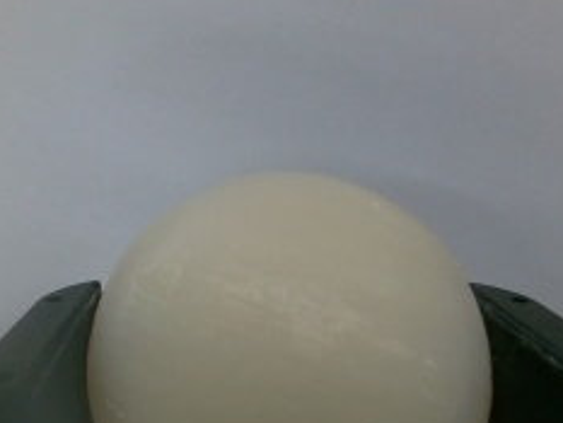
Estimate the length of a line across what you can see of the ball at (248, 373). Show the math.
Actual span ~ 5.7 cm
Edge pixels: (90, 373), (489, 373)
Apparent span = 489 - 90 = 399 px
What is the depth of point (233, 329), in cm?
7.0
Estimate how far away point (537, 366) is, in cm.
7.3
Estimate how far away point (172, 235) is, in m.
0.076
